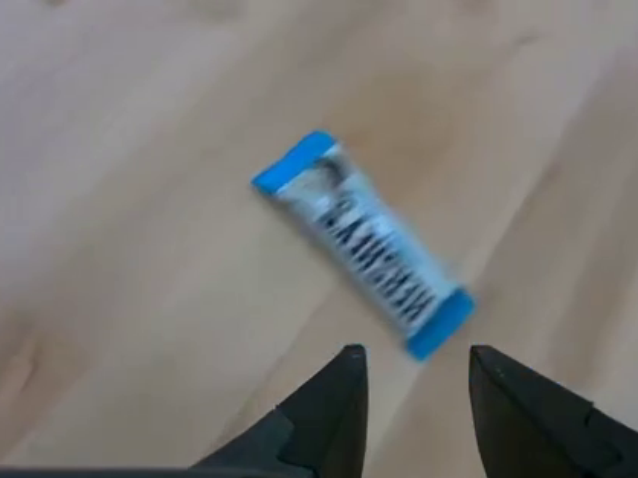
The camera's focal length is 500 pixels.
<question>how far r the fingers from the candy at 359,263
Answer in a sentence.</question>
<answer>Measured at the fingertips, my distance to the candy at 359,263 is 0.074 metres.</answer>
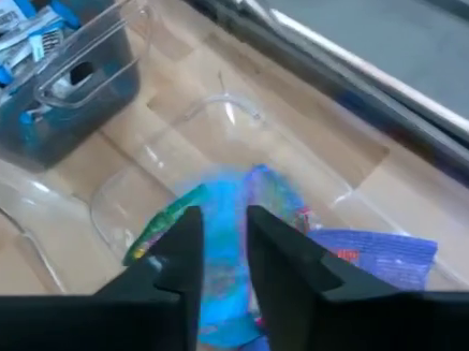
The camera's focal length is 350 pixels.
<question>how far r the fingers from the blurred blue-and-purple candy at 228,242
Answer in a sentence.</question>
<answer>Measured at the fingertips, my distance to the blurred blue-and-purple candy at 228,242 is 0.102 metres.</answer>
